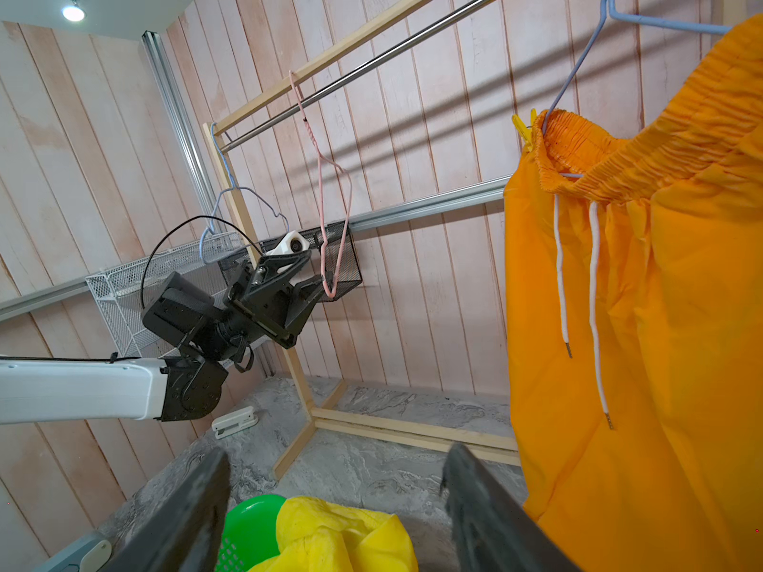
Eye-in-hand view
**If this image is rotated 90 degrees clockwise, would the white drawstring at (595, 221) end up above or below the gripper?
a) below
b) above**
a)

**If the goal is to get the bright yellow drawstring shorts at (614, 485) farther from the photo's vertical midline, should I tap its left or right side?
a) right
b) left**
b)

**If the photo were rotated a quarter turn counterclockwise, would the white drawstring at (595, 221) end up nearer the bottom or top?
a) bottom
b) top**
b)

